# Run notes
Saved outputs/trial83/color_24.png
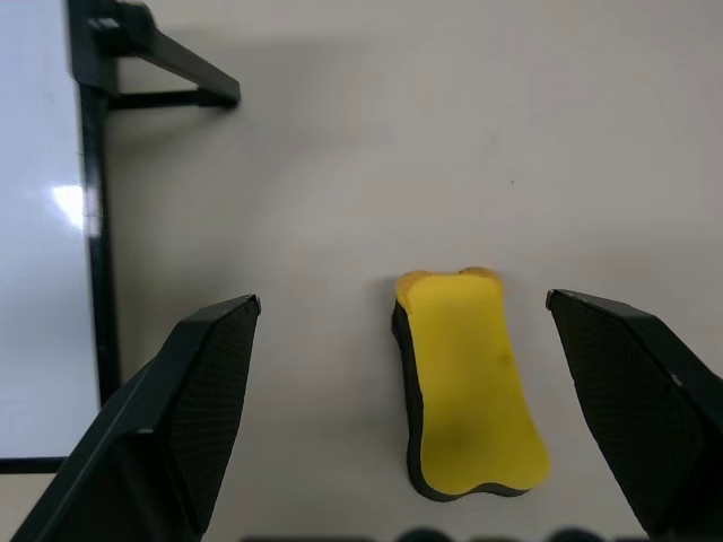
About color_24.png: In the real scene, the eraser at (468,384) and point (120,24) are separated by 0.150 m, point to point.
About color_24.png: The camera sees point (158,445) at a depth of 0.059 m.
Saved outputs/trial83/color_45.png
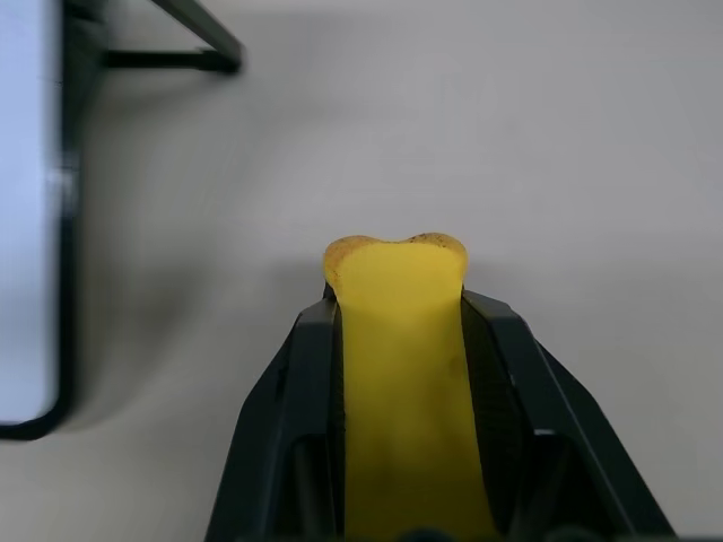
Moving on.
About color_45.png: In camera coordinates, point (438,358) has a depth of 0.090 m.
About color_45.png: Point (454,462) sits 0.080 m from the camera.
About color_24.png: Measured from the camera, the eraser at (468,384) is 0.147 m away.
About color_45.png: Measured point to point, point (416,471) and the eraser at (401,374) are 0.018 m apart.
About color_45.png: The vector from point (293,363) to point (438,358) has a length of 0.032 m.
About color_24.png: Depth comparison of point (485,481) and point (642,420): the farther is point (485,481).
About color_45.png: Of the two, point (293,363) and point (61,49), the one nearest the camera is point (293,363).
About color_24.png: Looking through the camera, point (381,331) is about 0.170 m away.
